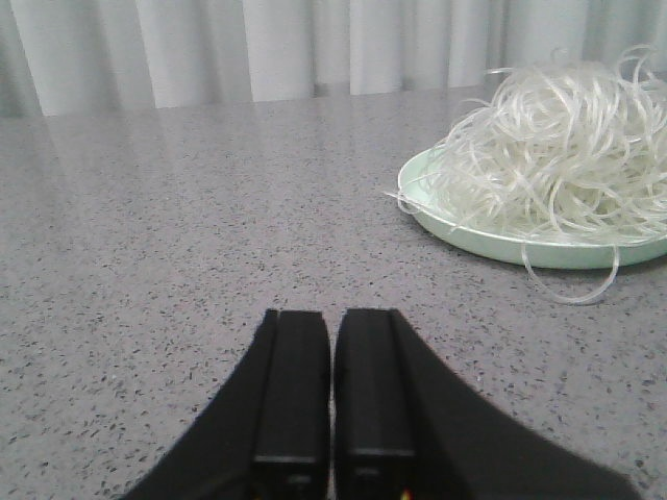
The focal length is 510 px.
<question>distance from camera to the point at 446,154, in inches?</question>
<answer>12.6 inches</answer>
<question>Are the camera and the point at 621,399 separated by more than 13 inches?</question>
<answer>No</answer>
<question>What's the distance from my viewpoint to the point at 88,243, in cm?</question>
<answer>33.7 centimeters</answer>
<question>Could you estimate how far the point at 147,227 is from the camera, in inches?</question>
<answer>13.9 inches</answer>
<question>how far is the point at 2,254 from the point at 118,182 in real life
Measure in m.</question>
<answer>0.125 meters</answer>
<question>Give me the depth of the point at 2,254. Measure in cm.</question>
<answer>33.0 centimeters</answer>
